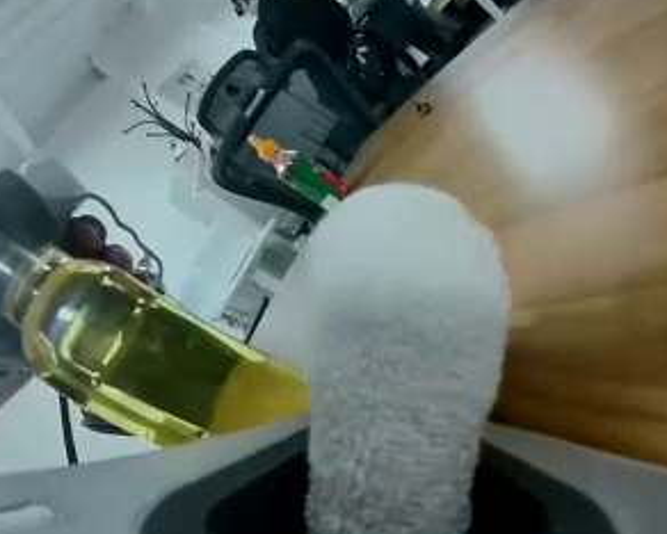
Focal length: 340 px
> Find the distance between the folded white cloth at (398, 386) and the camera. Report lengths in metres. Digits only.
0.083
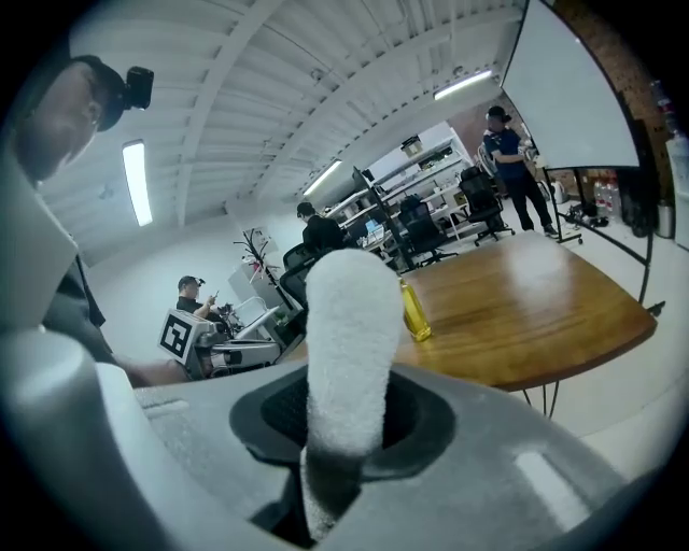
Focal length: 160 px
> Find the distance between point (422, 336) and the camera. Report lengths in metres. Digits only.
0.341
